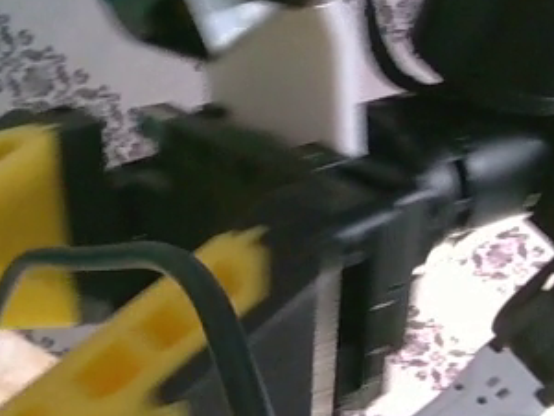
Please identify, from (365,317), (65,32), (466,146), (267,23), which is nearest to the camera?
(365,317)

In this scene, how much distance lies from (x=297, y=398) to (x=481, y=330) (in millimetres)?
702

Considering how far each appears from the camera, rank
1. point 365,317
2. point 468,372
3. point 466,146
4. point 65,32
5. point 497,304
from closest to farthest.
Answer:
1. point 365,317
2. point 466,146
3. point 468,372
4. point 65,32
5. point 497,304

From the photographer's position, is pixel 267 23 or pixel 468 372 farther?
pixel 468 372

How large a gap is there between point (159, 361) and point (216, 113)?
0.09 metres

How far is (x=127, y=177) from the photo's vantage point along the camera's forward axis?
209 mm

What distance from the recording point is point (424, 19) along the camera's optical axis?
20.8 centimetres

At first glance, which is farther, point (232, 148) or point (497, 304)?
point (497, 304)

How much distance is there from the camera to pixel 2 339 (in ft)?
2.27

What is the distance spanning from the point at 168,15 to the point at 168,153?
0.04 meters

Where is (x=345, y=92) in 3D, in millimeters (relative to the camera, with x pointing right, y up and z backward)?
(16, 26, -167)

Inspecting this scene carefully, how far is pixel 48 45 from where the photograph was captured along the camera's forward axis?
68.8cm

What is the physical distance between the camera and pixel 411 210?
150mm

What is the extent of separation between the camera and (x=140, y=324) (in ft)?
0.41

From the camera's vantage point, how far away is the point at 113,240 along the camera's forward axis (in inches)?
8.20

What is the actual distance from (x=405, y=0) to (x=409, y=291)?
0.56 metres

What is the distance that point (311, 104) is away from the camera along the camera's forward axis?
0.17 m

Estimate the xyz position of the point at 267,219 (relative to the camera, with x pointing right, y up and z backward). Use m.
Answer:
(-0.002, -0.002, -0.139)

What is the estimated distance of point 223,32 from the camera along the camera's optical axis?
0.15m

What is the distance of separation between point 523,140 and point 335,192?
4.48 inches

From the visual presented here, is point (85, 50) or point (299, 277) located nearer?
point (299, 277)

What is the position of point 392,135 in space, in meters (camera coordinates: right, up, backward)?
(0.033, 0.020, -0.202)

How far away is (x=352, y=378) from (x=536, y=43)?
10.3 centimetres
